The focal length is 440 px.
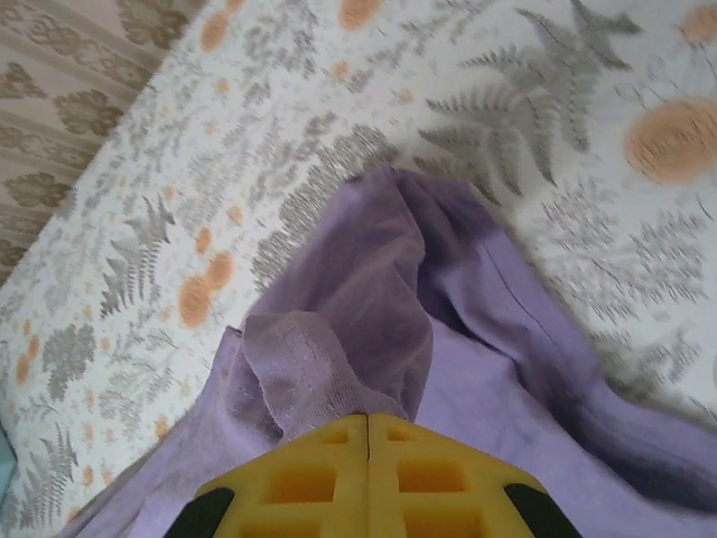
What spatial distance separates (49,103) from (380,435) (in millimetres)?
579

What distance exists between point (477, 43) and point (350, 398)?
0.25 meters

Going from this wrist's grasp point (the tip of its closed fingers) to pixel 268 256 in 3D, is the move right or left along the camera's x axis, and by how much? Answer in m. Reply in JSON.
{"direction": "left", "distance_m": 0.075}

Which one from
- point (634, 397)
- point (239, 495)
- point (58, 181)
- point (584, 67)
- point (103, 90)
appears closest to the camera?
point (239, 495)

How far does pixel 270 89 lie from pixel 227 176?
0.275 ft

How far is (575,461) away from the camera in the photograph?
0.620 ft

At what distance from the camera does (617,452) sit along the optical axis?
0.19 metres

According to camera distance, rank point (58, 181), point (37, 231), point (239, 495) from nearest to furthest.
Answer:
point (239, 495)
point (58, 181)
point (37, 231)

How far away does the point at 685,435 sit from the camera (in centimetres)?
18.5

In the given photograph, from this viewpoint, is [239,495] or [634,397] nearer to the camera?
[239,495]

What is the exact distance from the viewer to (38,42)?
17.01 inches

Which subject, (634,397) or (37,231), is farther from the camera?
(37,231)

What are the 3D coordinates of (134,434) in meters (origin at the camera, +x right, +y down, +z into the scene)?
(-0.218, 0.159, 0.417)

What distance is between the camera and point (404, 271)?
0.646 feet

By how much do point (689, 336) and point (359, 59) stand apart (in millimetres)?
270

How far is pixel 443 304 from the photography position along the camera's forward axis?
24.4 cm

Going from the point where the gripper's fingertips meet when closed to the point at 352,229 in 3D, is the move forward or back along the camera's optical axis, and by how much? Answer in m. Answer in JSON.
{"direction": "forward", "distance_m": 0.136}

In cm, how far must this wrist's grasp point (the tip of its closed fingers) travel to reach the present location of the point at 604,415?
15.4

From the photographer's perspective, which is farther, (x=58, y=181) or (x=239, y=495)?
(x=58, y=181)

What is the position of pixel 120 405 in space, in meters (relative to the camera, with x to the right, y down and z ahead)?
(-0.243, 0.137, 0.437)

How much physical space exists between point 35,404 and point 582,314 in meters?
0.63

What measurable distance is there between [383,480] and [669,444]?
0.597ft

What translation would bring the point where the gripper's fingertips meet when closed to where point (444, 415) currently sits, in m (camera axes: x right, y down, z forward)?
(0.043, 0.043, 0.142)

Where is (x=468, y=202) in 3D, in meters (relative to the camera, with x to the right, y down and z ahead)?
(0.062, -0.038, 0.252)

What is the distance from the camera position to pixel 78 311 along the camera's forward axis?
50.9 cm

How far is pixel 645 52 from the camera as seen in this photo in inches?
8.58

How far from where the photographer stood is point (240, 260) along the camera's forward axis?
1.196ft
